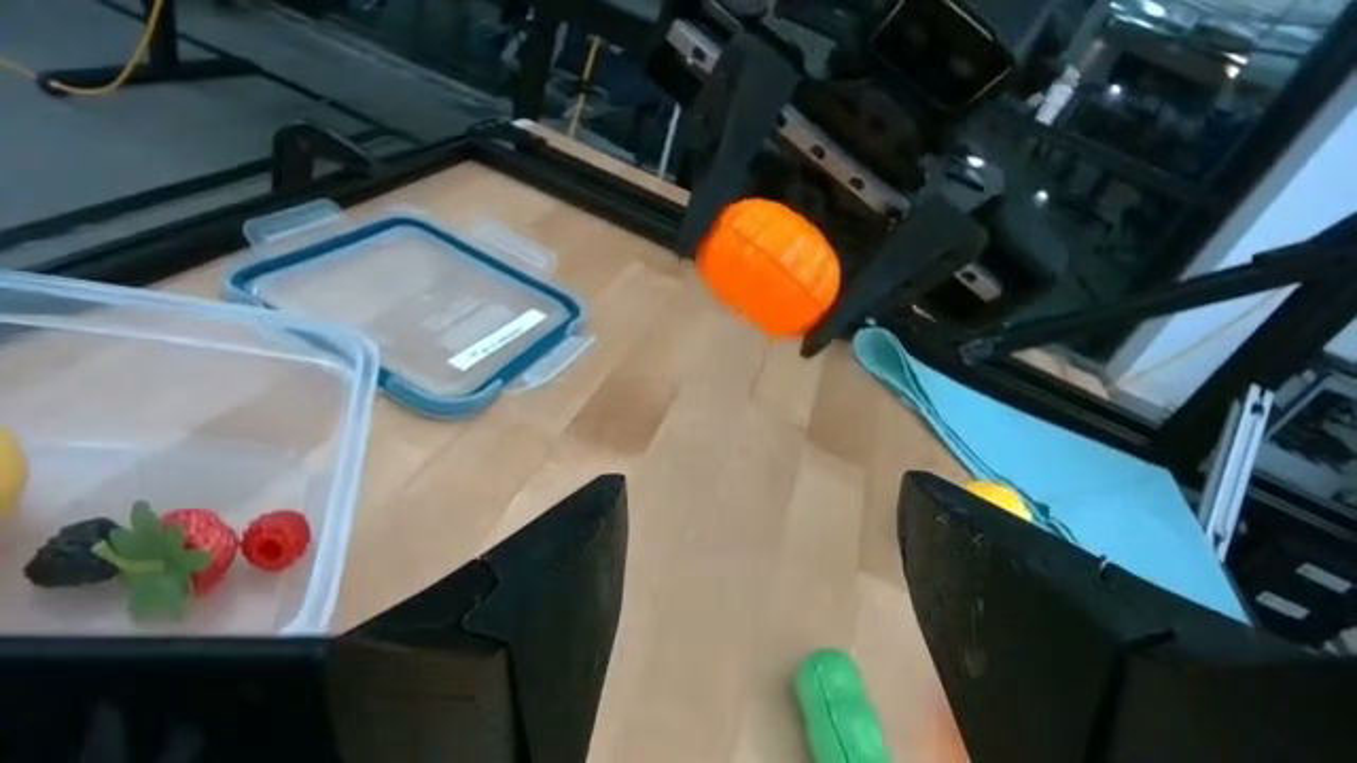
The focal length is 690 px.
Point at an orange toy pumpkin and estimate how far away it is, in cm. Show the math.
Pixel: (766, 253)
Edges: (712, 226), (829, 304)
Size in the image = √((829 − 712)² + (304 − 226)²) = 141 px
Real size ≈ 4.6 cm
Depth = focal length × real size / size in the image = 690 × 4.6 / 141 = 22.5 cm
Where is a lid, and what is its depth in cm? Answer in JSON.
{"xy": [463, 314], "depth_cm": 44.5}
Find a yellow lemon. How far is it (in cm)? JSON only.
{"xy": [11, 452], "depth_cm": 24.0}
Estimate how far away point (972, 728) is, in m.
0.07
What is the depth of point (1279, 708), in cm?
4.1
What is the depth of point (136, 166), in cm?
191.8
